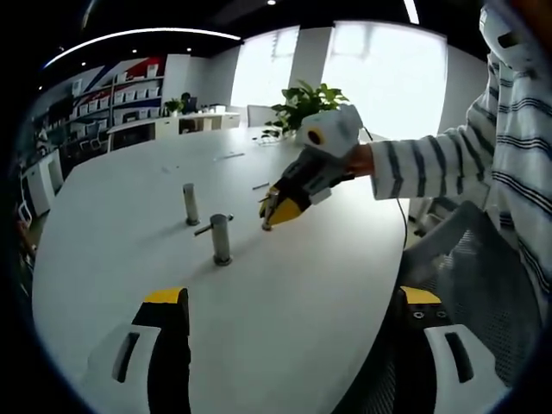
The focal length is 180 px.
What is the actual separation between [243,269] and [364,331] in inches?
6.48

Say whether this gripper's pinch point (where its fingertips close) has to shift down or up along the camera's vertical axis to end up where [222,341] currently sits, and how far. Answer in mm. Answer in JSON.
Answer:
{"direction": "down", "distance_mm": 66}

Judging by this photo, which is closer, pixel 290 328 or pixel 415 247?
pixel 290 328

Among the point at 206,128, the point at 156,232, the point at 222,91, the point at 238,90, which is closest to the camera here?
the point at 156,232

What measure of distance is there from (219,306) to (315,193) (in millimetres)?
185

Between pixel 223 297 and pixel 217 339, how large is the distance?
5.1 cm

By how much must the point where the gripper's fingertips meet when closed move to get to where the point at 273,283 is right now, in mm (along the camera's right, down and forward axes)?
(-21, 28, 91)

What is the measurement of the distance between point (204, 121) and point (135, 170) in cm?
335.4

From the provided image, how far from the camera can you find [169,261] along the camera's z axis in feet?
0.646

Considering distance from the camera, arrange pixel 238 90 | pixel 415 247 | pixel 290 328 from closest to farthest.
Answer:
pixel 290 328 → pixel 415 247 → pixel 238 90

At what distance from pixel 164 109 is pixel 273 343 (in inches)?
153.27

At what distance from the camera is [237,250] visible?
0.243m

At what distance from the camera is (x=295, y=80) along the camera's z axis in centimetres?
246.0

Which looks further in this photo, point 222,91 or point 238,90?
point 222,91

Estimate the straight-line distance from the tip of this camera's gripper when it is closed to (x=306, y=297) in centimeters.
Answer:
9.3

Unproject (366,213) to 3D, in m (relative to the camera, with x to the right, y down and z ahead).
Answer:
(0.178, 0.005, 0.394)

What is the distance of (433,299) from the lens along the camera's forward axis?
0.077 meters

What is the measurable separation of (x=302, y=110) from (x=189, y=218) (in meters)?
0.783

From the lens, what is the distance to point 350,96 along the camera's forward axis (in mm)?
2110

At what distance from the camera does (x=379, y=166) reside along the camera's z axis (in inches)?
10.13

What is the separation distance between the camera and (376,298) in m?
0.201

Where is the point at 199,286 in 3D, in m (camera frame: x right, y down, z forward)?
(-0.103, 0.088, 0.181)

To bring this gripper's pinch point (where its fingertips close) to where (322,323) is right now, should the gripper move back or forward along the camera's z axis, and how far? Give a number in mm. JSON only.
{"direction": "forward", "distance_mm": 53}

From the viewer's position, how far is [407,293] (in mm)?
90

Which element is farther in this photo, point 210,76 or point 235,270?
point 210,76

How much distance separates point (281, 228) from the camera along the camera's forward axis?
0.303 metres

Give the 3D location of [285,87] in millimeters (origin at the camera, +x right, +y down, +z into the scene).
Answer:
(-49, -2226, 2754)
